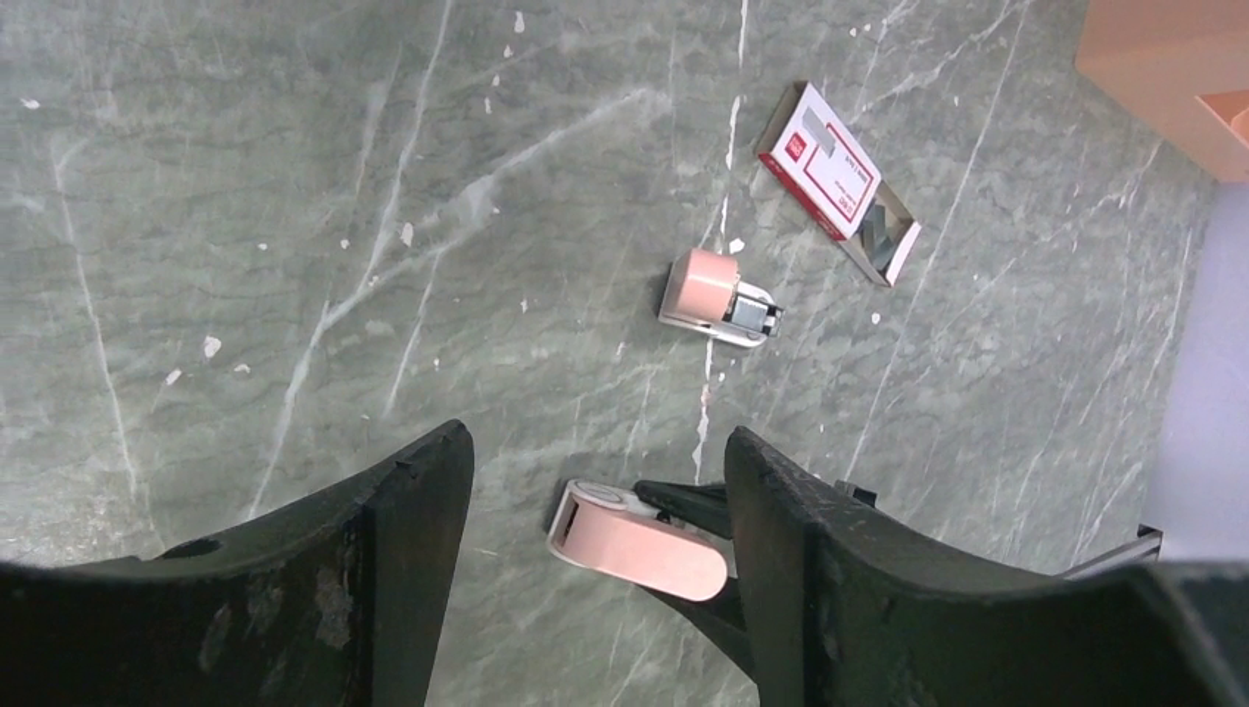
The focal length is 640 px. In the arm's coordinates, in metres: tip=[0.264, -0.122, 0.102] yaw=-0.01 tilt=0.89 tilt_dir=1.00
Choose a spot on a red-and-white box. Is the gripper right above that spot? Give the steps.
Red-and-white box: at (813, 153)
Spot straight below the gripper: (461, 366)
Gap right in the picture ~ 0.159 m
Gap up in the picture ~ 0.085 m
Picture right, in the arm's axes = (cos(yaw), sin(yaw)) = (cos(-0.01), sin(-0.01)) = (1.000, -0.010)
Picture up, in the arm's axes = (-sin(yaw), cos(yaw)) = (0.010, 1.000)
Move = gap right * picture right + gap up * picture up = 0.159 * (1.000, -0.010) + 0.085 * (0.010, 1.000) = (0.160, 0.083) m
New position = tip + move = (0.264, -0.122) + (0.160, 0.083) = (0.424, -0.039) m
Distance to move = sqrt(0.160**2 + 0.083**2) = 0.180 m
Lined up (within 0.02 m)? 0.180 >= 0.02, so no
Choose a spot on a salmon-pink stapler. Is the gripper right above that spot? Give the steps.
Salmon-pink stapler: at (609, 536)
Spot straight below the gripper: (461, 366)
Gap right in the picture ~ 0.045 m
Gap up in the picture ~ -0.066 m
Picture right, in the arm's axes = (cos(yaw), sin(yaw)) = (cos(-0.01), sin(-0.01)) = (1.000, -0.010)
Picture up, in the arm's axes = (-sin(yaw), cos(yaw)) = (0.010, 1.000)
Move = gap right * picture right + gap up * picture up = 0.045 * (1.000, -0.010) + (-0.066) * (0.010, 1.000) = (0.044, -0.066) m
New position = tip + move = (0.264, -0.122) + (0.044, -0.066) = (0.308, -0.188) m
Distance to move = sqrt(0.044**2 + (-0.066)**2) = 0.079 m
Lined up (within 0.02 m)? 0.079 >= 0.02, so no
